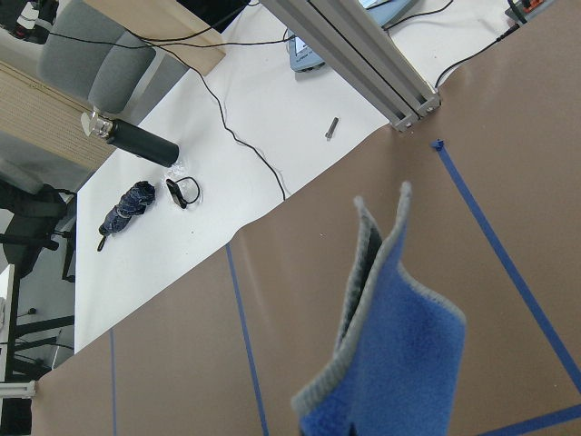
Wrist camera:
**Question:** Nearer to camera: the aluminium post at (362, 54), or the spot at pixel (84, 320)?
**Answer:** The aluminium post at (362, 54)

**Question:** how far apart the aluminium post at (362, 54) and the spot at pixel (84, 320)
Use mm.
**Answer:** Approximately 1164mm

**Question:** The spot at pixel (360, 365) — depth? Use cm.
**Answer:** Approximately 18.0cm

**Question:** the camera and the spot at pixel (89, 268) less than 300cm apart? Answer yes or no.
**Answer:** Yes

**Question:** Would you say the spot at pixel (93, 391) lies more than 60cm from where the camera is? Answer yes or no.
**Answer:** Yes

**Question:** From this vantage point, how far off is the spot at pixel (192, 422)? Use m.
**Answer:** Approximately 0.708m

